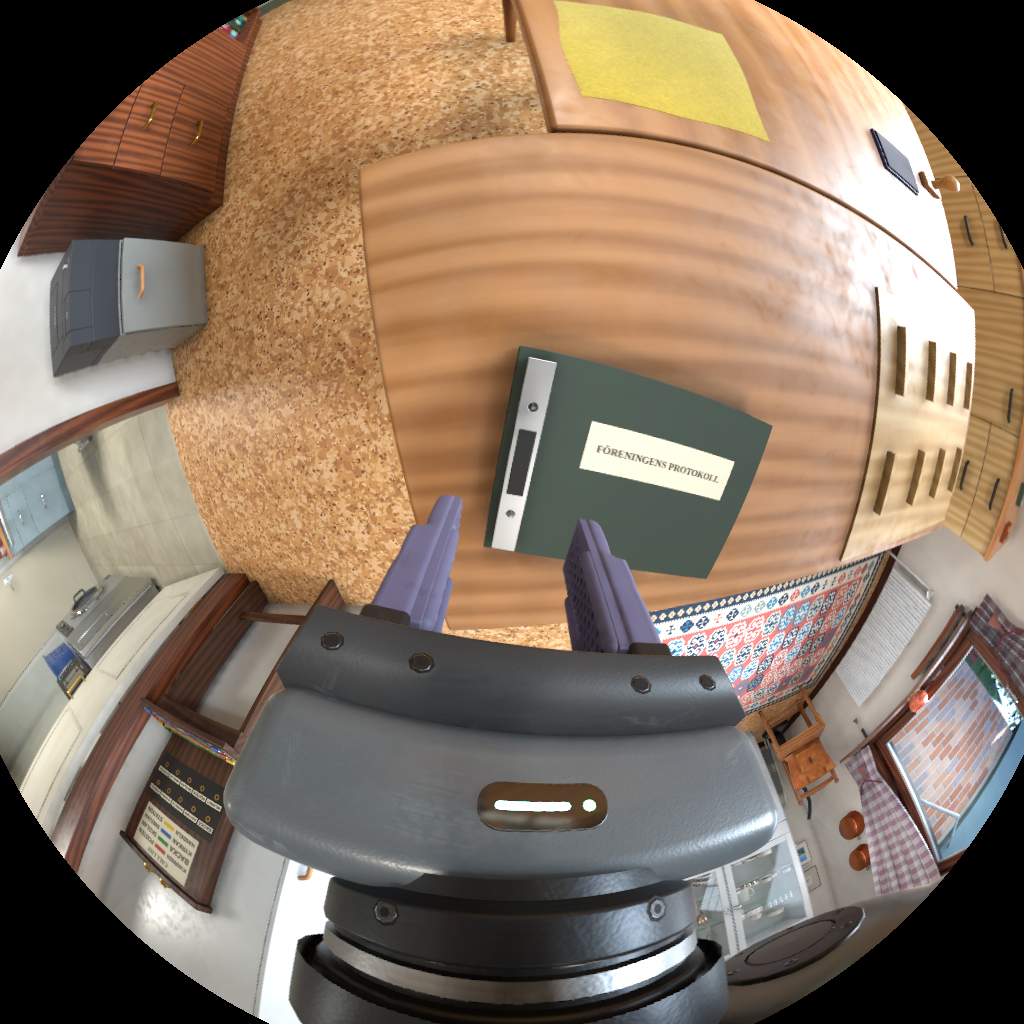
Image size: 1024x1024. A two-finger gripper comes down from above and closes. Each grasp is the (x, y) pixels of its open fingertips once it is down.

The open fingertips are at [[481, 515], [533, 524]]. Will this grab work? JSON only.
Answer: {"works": false, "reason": "off_balance"}

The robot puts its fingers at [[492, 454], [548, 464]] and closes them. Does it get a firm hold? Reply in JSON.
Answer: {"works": true}

